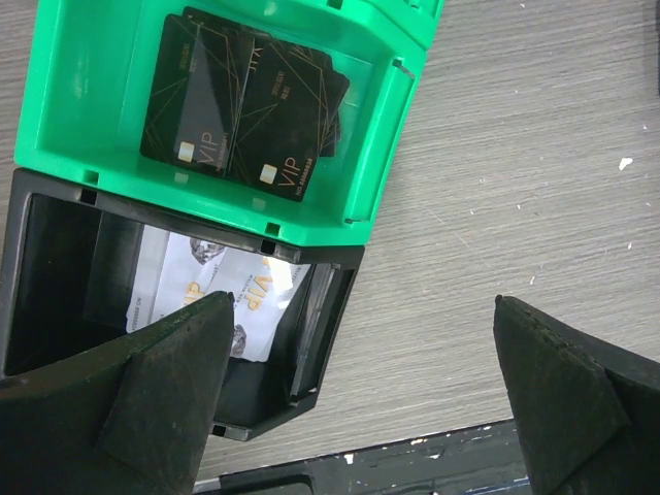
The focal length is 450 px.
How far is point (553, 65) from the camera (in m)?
0.297
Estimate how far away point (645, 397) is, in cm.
6.8
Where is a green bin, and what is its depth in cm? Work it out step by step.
Position in the image: (98, 35)
Endpoints: (20, 123), (403, 123)
Size in pixels = 403 − 20 = 383 px
Actual size ≈ 19.1 cm
Depth = focal length × actual size / size in pixels = 450 × 19.1 / 383 = 22.4 cm
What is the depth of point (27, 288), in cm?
23.2
